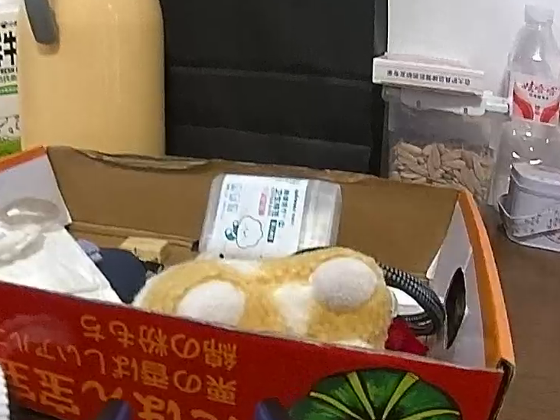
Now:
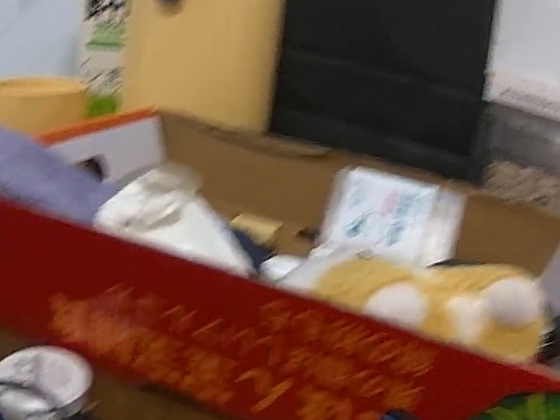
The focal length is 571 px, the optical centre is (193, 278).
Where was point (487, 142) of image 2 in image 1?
[387, 125]
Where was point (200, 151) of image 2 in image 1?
[91, 180]
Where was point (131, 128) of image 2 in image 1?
[21, 169]
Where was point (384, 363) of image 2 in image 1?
[195, 361]
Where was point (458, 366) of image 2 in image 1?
[265, 354]
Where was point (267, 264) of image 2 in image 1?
[148, 280]
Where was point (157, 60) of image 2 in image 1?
[45, 99]
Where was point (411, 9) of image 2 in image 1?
[291, 7]
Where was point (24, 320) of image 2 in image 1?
out of view
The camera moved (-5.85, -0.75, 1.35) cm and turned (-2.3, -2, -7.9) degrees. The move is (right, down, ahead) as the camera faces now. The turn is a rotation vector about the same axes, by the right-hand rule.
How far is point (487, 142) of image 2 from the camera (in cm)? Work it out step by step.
Match in image 1: (387, 125)
Lens distortion: too large to triangulate
Depth ≈ 47.9 cm
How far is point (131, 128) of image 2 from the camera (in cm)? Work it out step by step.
Match in image 1: (21, 169)
Lens distortion: too large to triangulate
Depth ≈ 41.0 cm
